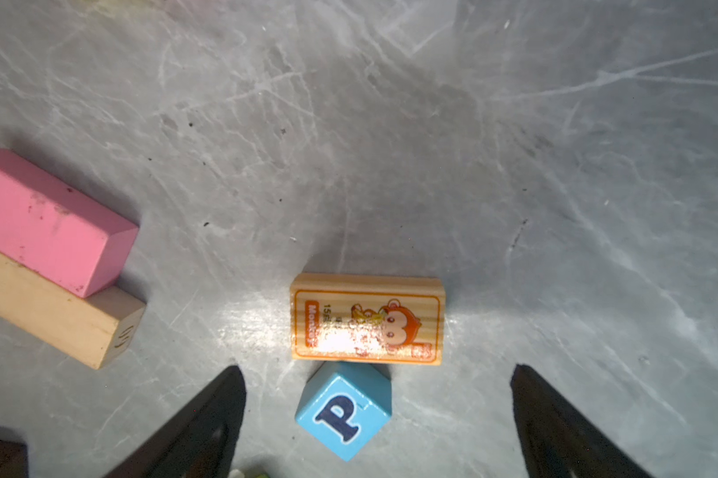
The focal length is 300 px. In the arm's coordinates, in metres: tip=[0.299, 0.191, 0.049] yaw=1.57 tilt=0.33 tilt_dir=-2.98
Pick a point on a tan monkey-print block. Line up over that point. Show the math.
Tan monkey-print block: at (366, 318)
Spot straight below the gripper: (378, 340)
Offset right in the picture ≈ -0.004 m
Offset up in the picture ≈ 0.009 m
Picture right, in the arm's axes = (cos(yaw), sin(yaw)) = (cos(1.57), sin(1.57)) = (0.001, 1.000)
Picture up, in the arm's axes = (-sin(yaw), cos(yaw)) = (-1.000, 0.001)
Move = offset right * picture right + offset up * picture up = -0.004 * (0.001, 1.000) + 0.009 * (-1.000, 0.001) = (-0.009, -0.004) m
Goal = tip + move = (0.299, 0.191) + (-0.009, -0.004) = (0.290, 0.187) m
Distance to move = sqrt((-0.009)^2 + (-0.004)^2) = 0.010 m
Lined up before moving (within 0.02 m)? 0.010 < 0.02, so yes
